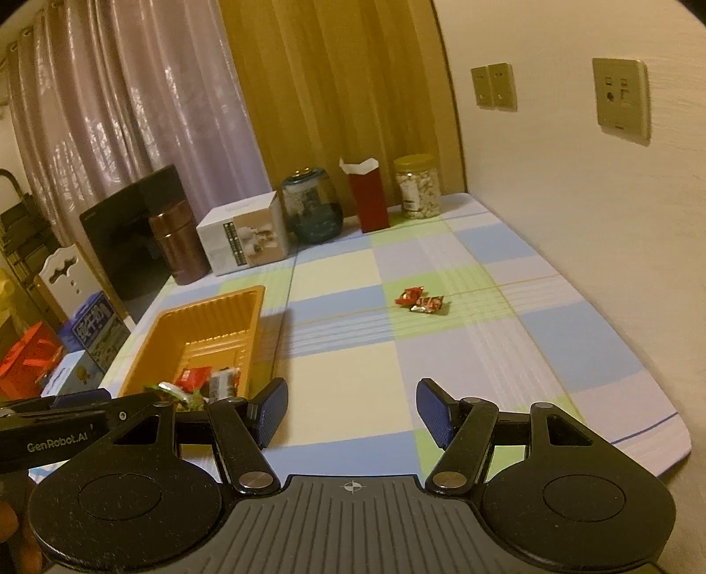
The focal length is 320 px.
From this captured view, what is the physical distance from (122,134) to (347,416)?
6.206ft

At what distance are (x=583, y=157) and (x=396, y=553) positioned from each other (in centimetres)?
47.5

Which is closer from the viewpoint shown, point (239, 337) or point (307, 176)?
point (239, 337)

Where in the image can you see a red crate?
[29, 358]

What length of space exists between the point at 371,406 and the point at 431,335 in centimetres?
13.4

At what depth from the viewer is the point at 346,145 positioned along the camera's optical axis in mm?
758

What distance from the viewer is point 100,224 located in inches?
34.15

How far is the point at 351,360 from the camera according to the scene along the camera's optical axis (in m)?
0.432

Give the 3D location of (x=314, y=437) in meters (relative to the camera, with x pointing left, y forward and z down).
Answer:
(0.040, 0.344, 0.146)

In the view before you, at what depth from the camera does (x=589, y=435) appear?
6.4 cm

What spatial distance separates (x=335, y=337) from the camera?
0.480 metres

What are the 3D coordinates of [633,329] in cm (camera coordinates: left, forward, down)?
(-35.5, 30.2, 3.0)

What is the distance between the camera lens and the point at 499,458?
25.3 cm

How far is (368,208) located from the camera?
0.715 meters

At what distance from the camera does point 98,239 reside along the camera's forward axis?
899mm

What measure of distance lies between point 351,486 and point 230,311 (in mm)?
523

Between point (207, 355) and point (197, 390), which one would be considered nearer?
point (197, 390)

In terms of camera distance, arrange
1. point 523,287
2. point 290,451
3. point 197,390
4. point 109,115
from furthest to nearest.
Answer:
point 109,115 > point 523,287 > point 197,390 > point 290,451
